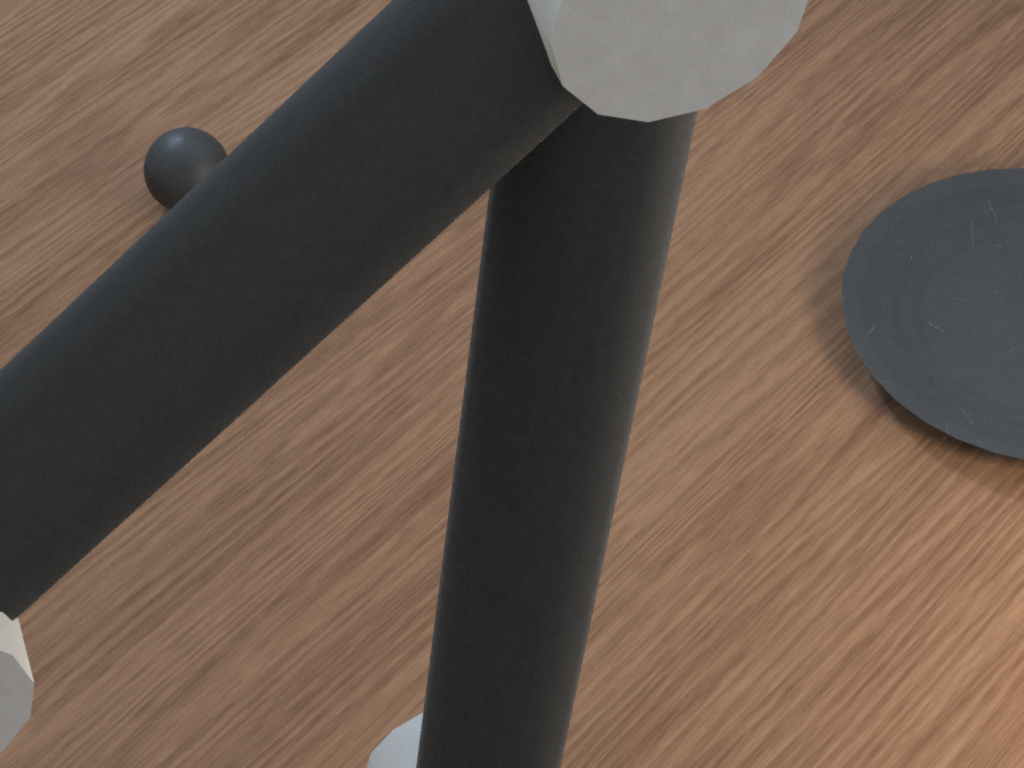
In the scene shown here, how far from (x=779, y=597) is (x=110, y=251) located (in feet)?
1.656

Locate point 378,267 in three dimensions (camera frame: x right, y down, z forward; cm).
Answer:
(-4.0, -3.5, 67.4)

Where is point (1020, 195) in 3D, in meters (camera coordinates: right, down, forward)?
(0.337, -0.125, 1.506)

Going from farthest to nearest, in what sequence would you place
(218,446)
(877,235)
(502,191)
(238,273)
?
(877,235), (218,446), (502,191), (238,273)

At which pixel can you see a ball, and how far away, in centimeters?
(180,163), 147.9 centimeters

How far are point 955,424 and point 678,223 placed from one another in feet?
0.812

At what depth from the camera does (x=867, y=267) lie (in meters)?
1.460

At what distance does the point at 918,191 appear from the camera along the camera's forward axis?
1.501 metres

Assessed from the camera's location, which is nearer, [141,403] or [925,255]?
[141,403]

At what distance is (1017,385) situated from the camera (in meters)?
1.410

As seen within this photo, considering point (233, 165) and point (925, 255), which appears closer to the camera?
point (233, 165)

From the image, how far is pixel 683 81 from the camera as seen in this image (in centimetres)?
65.6

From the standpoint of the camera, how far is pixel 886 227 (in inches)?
58.36

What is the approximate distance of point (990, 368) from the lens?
4.658 feet

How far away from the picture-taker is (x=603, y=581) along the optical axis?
4.327 feet

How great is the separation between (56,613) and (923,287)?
0.583 metres

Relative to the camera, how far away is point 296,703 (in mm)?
1265

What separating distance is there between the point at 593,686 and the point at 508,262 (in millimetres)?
577
